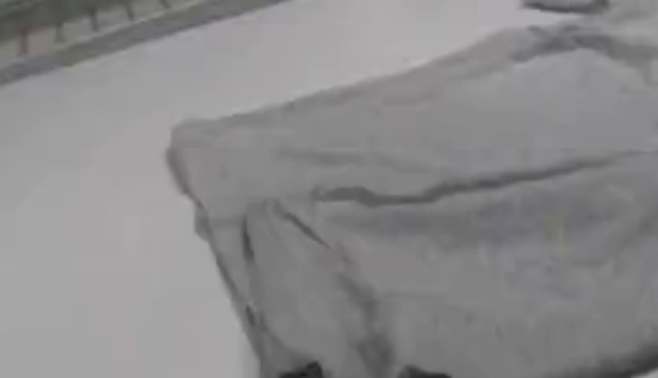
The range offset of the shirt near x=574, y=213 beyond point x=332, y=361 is 63mm.
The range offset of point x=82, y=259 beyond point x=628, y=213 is 86mm.
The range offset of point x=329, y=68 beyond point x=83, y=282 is 184mm.
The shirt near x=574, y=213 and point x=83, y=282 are 259mm apart.
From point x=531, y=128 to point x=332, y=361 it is 222mm.
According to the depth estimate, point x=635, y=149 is 337mm from the camera.
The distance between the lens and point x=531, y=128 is 386mm.
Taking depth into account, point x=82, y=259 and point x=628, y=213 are 292mm apart.
